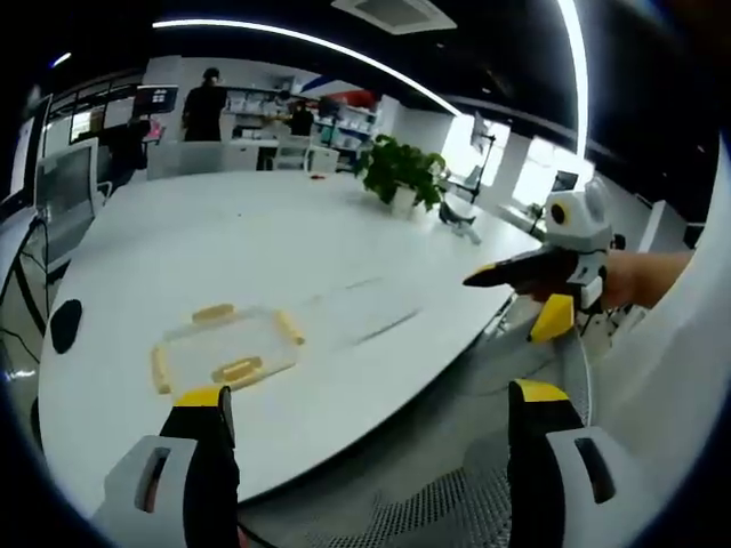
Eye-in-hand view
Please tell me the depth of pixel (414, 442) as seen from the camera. 22.4 cm, roughly.
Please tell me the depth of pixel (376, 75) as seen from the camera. 392.9 cm, roughly.
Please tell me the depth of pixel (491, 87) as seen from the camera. 328.0 cm, roughly.
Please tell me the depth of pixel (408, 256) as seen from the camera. 62.8 cm, roughly.
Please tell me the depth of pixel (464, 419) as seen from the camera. 23.7 cm, roughly.
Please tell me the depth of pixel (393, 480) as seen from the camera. 17.4 cm, roughly.
